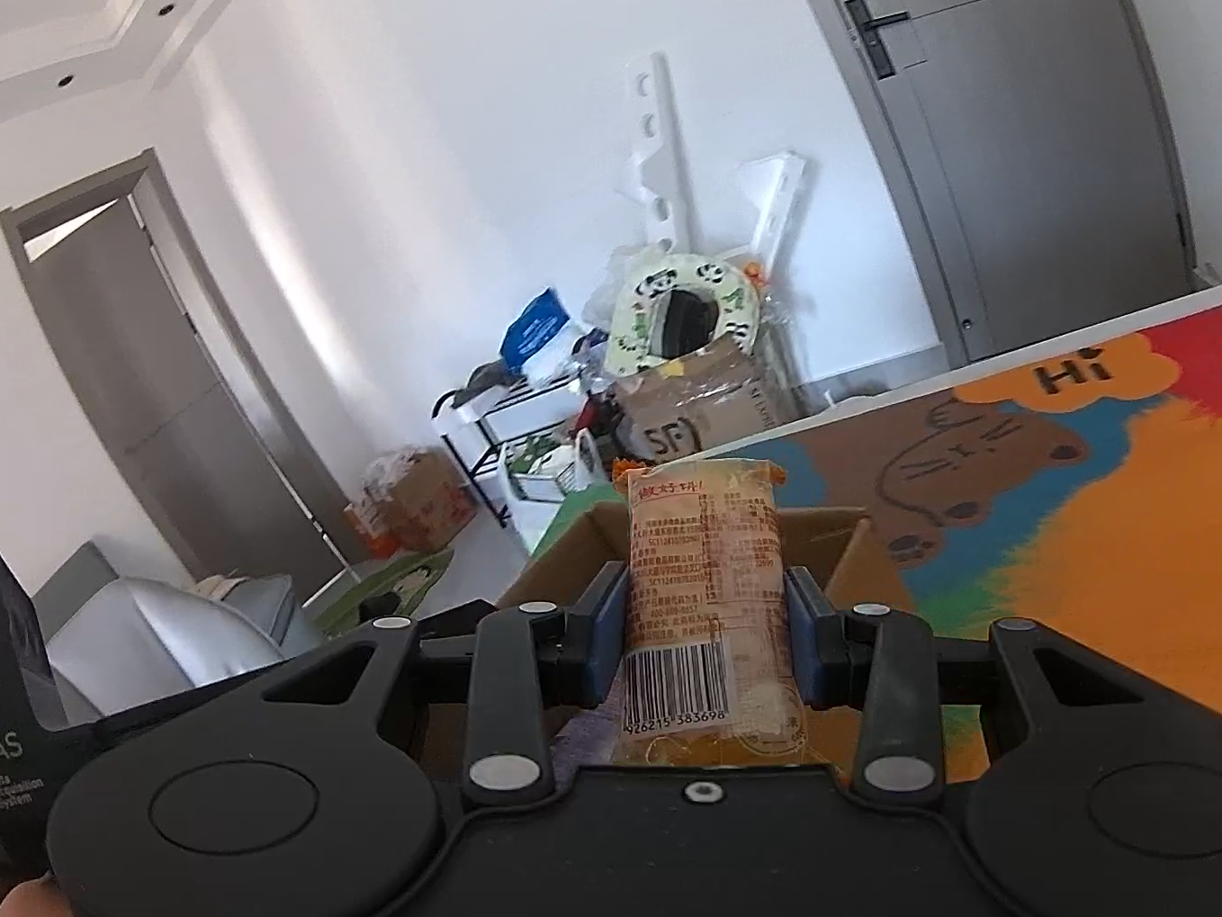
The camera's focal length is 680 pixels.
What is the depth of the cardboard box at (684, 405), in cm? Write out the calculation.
Actual span ≈ 39.2 cm
Edges: (632, 424), (768, 375)
Apparent span = √((768 − 632)² + (424 − 375)²) = 145 px
Depth = focal length × actual span / apparent span = 680 × 39.2 / 145 = 183.8 cm
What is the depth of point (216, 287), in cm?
217.6
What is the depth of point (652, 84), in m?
1.65
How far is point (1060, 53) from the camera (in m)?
1.41
